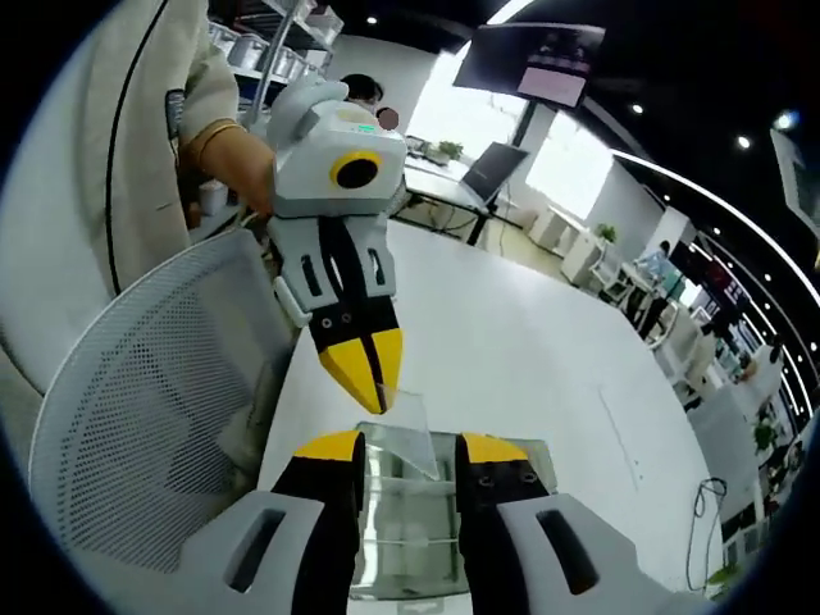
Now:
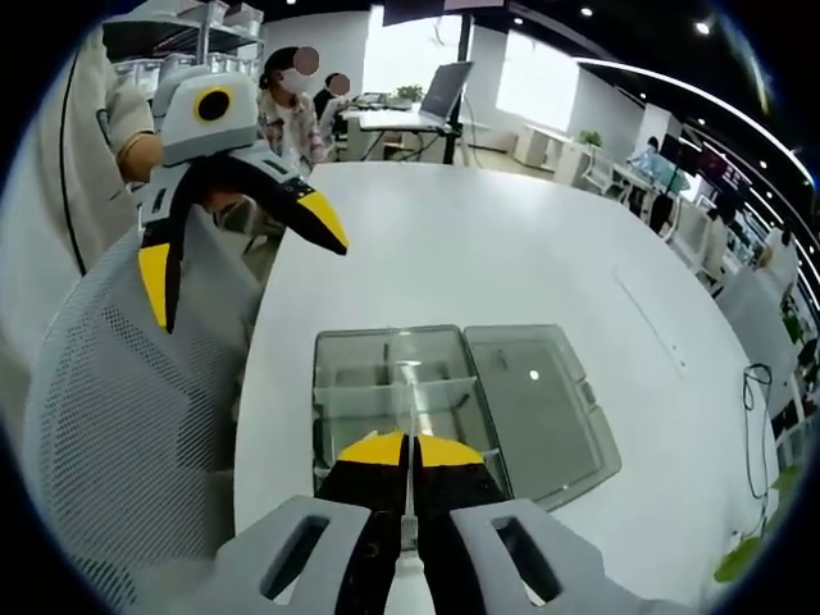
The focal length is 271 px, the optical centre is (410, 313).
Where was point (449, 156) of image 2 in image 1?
[476, 232]
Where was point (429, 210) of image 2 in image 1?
[454, 300]
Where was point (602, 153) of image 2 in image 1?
[614, 249]
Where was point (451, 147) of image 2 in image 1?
[480, 225]
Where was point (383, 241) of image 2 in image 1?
[410, 326]
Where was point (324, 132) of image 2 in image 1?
hidden
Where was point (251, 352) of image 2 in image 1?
[278, 409]
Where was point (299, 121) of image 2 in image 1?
hidden
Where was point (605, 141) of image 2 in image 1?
[619, 237]
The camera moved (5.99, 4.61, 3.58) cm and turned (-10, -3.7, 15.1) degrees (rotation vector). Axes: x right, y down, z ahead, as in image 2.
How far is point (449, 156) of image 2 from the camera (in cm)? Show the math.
Match in image 1: (476, 232)
Lens distortion: too large to triangulate
Estimated depth ~ 86.5 cm
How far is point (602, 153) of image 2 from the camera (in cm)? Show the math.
Match in image 1: (614, 249)
Lens distortion: too large to triangulate
Estimated depth ~ 228.8 cm
